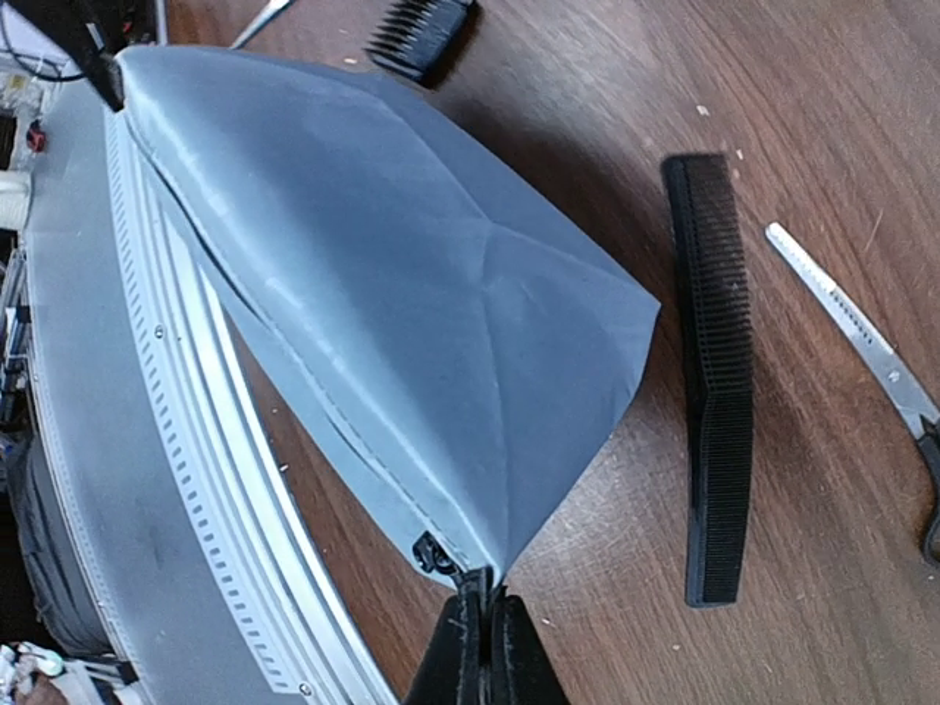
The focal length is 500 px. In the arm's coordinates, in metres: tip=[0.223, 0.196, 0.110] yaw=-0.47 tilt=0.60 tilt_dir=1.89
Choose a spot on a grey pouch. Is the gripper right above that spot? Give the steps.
Grey pouch: at (451, 338)
Where the gripper would land: (601, 486)
Gap right in the image ≈ -0.010 m
Gap up in the image ≈ 0.058 m
Image right, in the arm's axes = (cos(yaw), sin(yaw)) = (cos(-0.47), sin(-0.47)) = (0.892, -0.453)
Image up, in the arm's axes = (-sin(yaw), cos(yaw)) = (0.453, 0.892)
Move = gap right × image right + gap up × image up = -0.010 × (0.892, -0.453) + 0.058 × (0.453, 0.892) = (0.017, 0.056) m
Target = tip + move = (0.223, 0.196) + (0.017, 0.056) = (0.240, 0.252) m
Distance to move = √(0.017² + 0.056²) = 0.059 m
Lined up (within 0.02 m)? 0.059 ≥ 0.02, so no
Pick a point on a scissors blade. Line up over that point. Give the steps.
Scissors blade: at (902, 388)
Where the gripper would land: (601, 486)
Gap right in the image ≈ 0.114 m
Gap up in the image ≈ 0.038 m
Image right, in the arm's axes = (cos(yaw), sin(yaw)) = (cos(-0.47), sin(-0.47)) = (0.892, -0.453)
Image up, in the arm's axes = (-sin(yaw), cos(yaw)) = (0.453, 0.892)
Move = gap right × image right + gap up × image up = 0.114 × (0.892, -0.453) + 0.038 × (0.453, 0.892) = (0.119, -0.018) m
Target = tip + move = (0.223, 0.196) + (0.119, -0.018) = (0.342, 0.178) m
Distance to move = √(0.119² + (-0.018)²) = 0.120 m
Lined up before the move (within 0.02 m)? 0.120 ≥ 0.02, so no
